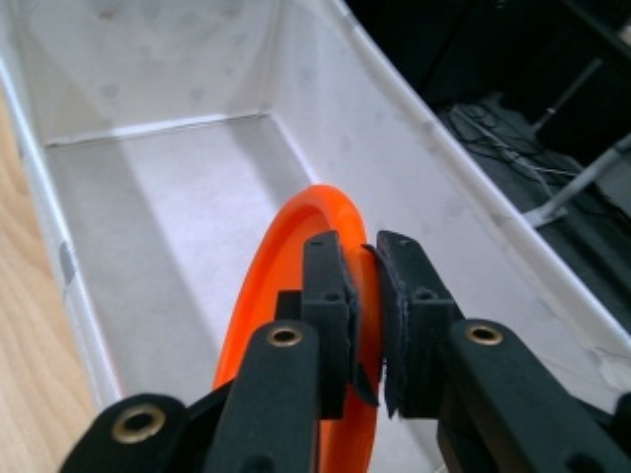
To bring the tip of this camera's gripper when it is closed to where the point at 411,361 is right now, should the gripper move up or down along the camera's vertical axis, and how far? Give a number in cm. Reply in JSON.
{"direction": "down", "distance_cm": 1.7}

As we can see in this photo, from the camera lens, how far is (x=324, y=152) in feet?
1.581

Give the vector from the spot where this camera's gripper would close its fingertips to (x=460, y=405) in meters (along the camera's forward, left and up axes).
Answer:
(-0.041, -0.014, -0.022)

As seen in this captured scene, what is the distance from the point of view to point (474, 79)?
67.85 inches

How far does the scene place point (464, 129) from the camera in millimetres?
1802

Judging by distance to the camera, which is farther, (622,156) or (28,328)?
(622,156)

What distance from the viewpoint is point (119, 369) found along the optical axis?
345 mm

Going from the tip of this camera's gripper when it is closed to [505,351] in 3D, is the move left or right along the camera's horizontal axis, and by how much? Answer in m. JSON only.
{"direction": "right", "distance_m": 0.020}

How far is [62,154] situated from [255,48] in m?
0.228

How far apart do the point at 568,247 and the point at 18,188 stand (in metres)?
1.705

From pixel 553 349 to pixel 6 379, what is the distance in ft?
1.323

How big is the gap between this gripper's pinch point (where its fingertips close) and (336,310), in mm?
33

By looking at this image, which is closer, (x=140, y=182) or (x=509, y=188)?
(x=140, y=182)

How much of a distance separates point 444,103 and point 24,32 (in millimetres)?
1670

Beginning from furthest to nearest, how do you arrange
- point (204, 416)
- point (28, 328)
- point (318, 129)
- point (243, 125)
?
1. point (243, 125)
2. point (318, 129)
3. point (28, 328)
4. point (204, 416)

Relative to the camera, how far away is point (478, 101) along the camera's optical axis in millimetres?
1894

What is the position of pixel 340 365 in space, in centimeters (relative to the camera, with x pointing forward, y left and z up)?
(8.1, -0.5, -2.4)

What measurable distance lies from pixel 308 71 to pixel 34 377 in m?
0.378

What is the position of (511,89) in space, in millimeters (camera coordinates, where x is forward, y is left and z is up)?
(1909, -886, 663)

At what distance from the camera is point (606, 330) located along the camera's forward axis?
0.891 feet

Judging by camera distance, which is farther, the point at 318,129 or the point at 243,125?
the point at 243,125

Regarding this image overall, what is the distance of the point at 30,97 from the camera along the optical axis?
38.7cm

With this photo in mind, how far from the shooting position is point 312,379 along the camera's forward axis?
0.063m

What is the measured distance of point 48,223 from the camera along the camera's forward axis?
0.692ft

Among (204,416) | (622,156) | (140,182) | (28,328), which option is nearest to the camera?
(204,416)

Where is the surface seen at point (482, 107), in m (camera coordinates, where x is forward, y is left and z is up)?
(1.923, -0.756, 0.586)

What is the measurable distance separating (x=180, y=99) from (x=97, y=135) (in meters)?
0.094
